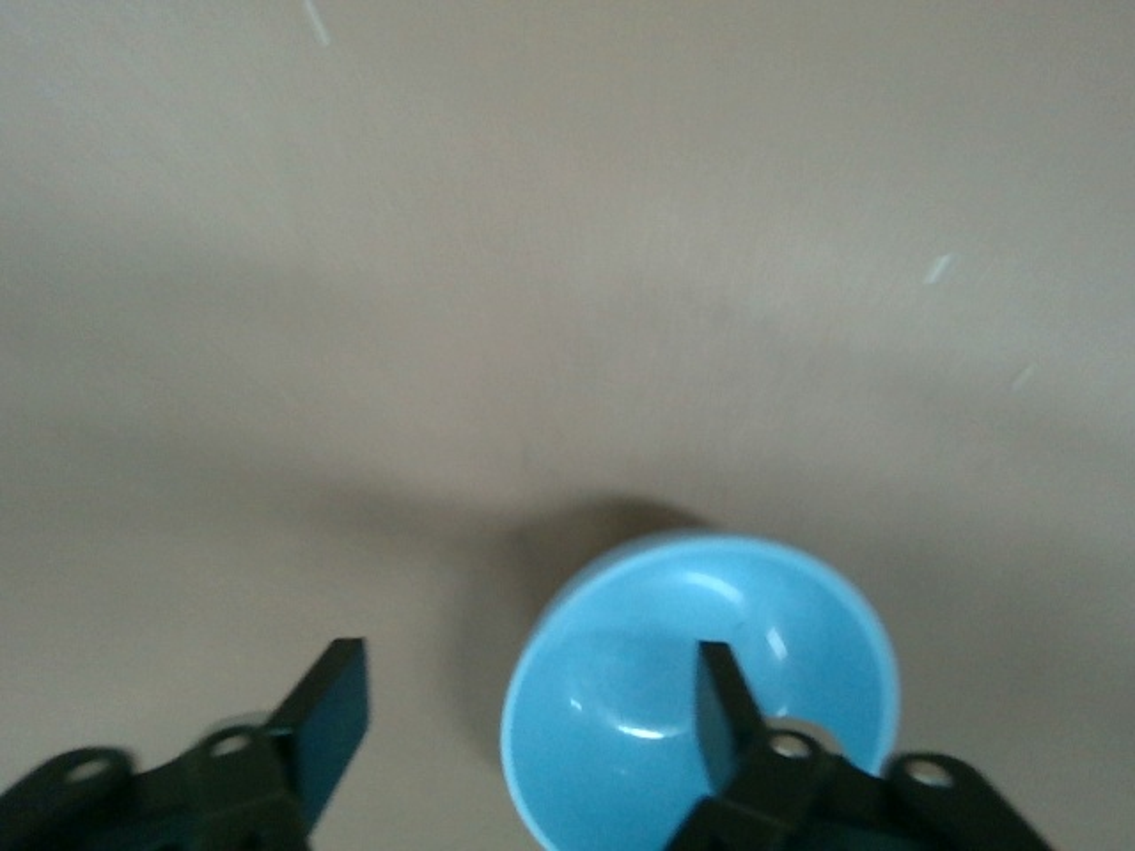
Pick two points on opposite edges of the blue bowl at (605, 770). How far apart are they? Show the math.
Real size ≈ 13.0 cm
Edges: (503, 746), (875, 613)
Size in pixels = √((875 − 503)² + (746 − 613)²) = 395 px
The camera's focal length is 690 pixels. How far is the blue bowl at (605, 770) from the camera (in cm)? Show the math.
Depth = focal length × real size / size in pixels = 690 × 13.0 / 395 = 22.7 cm
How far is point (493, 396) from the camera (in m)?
0.249
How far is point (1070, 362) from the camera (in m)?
0.273
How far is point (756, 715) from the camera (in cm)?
12.2
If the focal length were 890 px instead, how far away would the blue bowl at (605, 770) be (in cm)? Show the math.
Depth = focal length × real size / size in pixels = 890 × 13.0 / 395 = 29.3 cm
